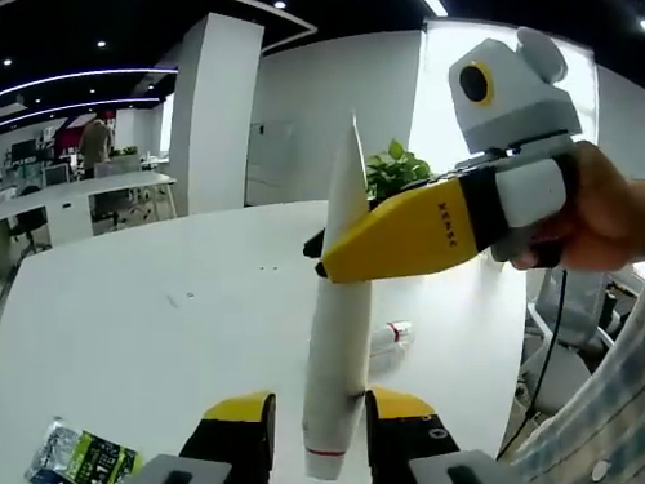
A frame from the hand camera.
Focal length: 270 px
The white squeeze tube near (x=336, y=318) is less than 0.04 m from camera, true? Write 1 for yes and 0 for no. 0
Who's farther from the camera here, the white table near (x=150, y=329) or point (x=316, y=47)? point (x=316, y=47)
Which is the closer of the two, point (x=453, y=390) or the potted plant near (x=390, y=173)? point (x=453, y=390)
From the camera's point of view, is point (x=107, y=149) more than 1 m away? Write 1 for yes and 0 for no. 1
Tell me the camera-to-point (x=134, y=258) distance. 0.611 m
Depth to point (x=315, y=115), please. 2.957 m
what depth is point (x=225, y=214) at 1.083 m
